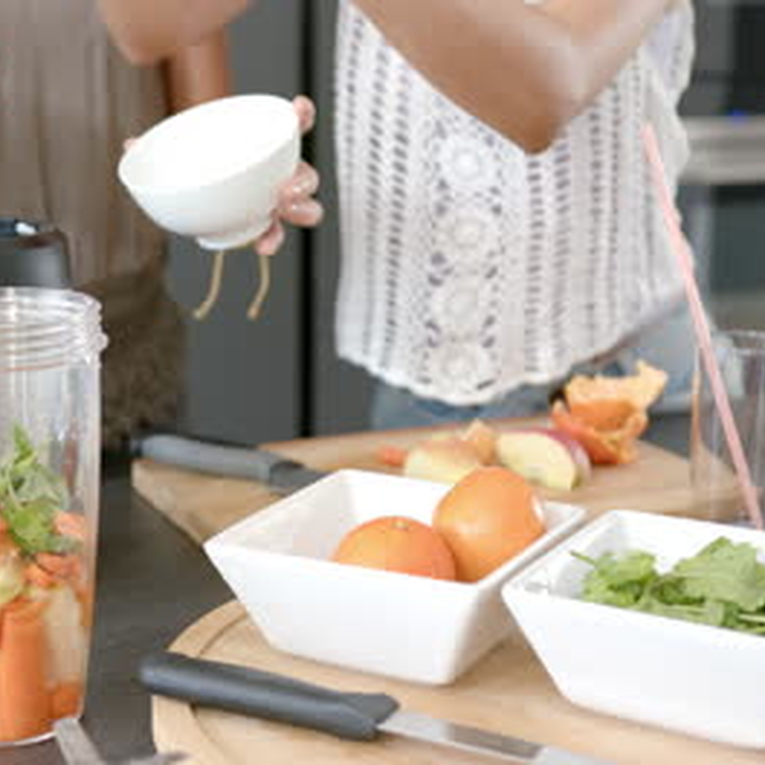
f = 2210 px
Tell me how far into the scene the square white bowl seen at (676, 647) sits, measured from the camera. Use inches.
40.6 inches.
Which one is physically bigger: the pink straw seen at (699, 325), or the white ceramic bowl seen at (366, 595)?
The pink straw.
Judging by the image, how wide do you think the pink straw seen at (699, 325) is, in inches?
0.3 inches.
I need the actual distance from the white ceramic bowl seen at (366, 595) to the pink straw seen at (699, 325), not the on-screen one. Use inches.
12.2 inches.
